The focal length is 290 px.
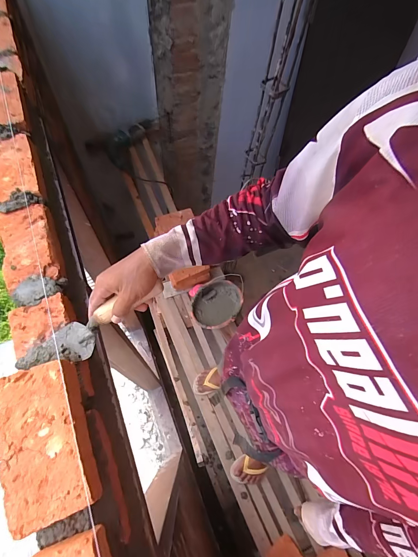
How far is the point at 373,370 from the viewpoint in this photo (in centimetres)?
19.5

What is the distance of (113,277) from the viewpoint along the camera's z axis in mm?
419

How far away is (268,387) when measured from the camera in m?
0.358

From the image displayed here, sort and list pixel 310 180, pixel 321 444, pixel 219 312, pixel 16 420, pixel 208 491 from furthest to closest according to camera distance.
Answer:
1. pixel 208 491
2. pixel 219 312
3. pixel 16 420
4. pixel 310 180
5. pixel 321 444

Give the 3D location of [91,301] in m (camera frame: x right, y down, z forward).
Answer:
(-0.186, 0.039, 0.446)

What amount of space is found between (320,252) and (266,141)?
5.404 ft

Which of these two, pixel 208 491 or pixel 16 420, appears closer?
pixel 16 420

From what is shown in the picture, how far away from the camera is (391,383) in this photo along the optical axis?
18.6 centimetres

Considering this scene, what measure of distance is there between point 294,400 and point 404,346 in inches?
6.06

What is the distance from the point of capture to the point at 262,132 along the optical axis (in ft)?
5.595

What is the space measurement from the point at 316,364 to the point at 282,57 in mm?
1562

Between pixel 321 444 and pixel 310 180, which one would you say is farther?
pixel 310 180

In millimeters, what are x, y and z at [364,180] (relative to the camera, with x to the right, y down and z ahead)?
(115, -71, 228)

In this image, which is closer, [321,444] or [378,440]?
[378,440]

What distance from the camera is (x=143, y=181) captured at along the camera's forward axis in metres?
1.843

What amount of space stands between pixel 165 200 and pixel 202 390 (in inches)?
44.16

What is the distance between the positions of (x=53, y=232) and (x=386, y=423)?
66.4cm

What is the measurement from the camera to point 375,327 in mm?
192

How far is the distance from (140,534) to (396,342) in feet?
1.651

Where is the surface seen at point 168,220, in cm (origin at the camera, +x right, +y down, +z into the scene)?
(-22.3, -29.8, 157.6)

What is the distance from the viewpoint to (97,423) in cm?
44.4

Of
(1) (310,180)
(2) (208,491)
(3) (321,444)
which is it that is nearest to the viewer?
(3) (321,444)

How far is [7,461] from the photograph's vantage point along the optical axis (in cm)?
33.5
